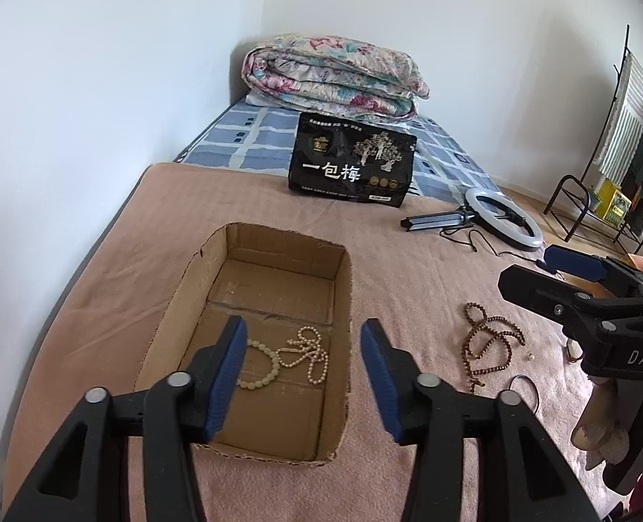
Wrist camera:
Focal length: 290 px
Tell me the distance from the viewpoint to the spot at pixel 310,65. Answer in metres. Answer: 0.906 metres
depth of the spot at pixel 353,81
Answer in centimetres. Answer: 95.3 centimetres
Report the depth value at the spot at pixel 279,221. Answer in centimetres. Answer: 47.5 centimetres
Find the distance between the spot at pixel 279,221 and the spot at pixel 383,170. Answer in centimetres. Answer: 22.5 centimetres
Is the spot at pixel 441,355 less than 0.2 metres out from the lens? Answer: nope
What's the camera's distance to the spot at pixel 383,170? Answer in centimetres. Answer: 53.1 centimetres
